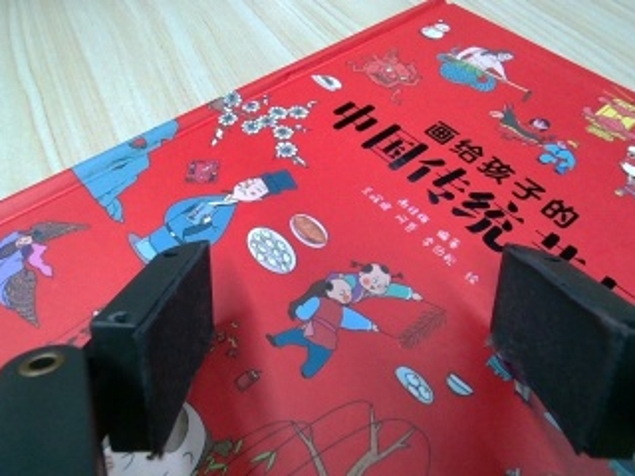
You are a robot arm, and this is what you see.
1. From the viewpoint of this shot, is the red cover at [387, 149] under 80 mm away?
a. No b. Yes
a.
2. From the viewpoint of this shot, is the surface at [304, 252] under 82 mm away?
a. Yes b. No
b.
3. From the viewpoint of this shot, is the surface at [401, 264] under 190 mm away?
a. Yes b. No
a.
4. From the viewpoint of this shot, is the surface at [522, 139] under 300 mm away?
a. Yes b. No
a.
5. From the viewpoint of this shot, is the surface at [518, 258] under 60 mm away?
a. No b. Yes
a.
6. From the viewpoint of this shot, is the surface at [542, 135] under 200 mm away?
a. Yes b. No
a.
